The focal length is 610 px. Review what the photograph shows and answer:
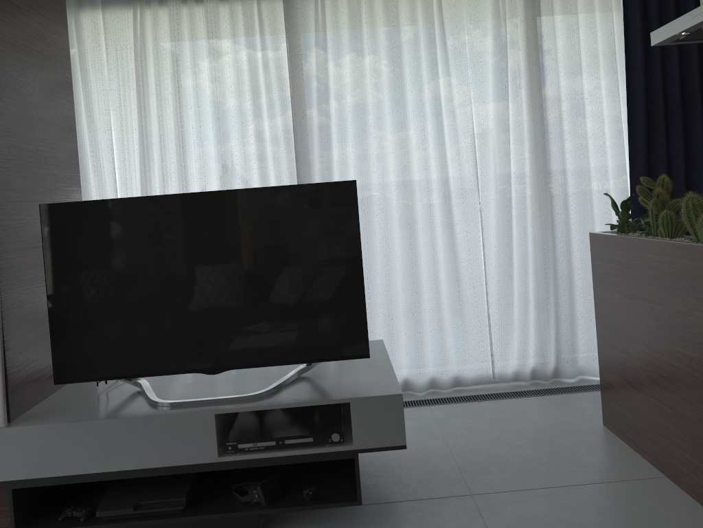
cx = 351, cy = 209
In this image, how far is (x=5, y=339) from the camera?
7.25ft

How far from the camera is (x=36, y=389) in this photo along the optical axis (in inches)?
94.4

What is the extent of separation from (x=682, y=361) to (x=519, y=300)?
1.51m

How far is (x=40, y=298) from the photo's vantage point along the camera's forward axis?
2493mm

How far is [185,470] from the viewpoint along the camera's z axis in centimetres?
217

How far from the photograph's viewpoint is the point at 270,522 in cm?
233

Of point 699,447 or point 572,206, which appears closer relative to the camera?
point 699,447

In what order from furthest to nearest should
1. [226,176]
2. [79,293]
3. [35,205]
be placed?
[226,176] → [35,205] → [79,293]

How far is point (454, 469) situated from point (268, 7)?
276 centimetres

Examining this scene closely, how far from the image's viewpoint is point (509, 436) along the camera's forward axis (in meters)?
2.98

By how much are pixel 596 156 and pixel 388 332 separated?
1690mm

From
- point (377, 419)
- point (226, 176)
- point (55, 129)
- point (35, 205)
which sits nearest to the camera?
point (377, 419)

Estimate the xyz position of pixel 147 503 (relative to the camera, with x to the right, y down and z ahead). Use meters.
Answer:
(-0.74, 1.06, 2.19)

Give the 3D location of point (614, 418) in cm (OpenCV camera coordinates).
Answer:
(125, 99, 289)

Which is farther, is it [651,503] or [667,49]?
[667,49]

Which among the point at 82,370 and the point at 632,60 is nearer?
the point at 82,370

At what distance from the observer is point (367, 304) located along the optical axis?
3.69 meters

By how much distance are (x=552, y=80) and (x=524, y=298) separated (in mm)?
1352

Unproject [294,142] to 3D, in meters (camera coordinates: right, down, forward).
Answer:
(-0.35, -0.41, 3.70)

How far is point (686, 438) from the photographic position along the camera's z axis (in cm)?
229

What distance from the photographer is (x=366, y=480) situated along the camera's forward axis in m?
2.63

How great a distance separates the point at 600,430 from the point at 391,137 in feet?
6.46

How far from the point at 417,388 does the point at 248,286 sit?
1.75 m
